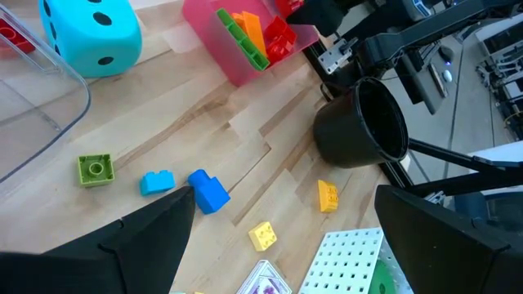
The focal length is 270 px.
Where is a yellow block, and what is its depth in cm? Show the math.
Pixel: (328, 190)
Edge pixels: (327, 182), (329, 212)
Span in pixels = √((329 - 327)² + (212 - 182)²) = 30 px
True span ≈ 5.7 cm
Depth = focal length · true span / span in pixels = 270 · 5.7 / 30 = 51.3 cm
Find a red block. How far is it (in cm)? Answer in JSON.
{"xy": [15, 37], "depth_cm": 27.9}
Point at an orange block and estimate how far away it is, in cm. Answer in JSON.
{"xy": [253, 29], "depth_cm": 50.6}
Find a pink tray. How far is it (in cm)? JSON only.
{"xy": [200, 15], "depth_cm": 42.9}
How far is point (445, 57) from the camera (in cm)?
126.8
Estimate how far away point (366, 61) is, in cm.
57.7
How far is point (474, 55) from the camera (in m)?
5.044
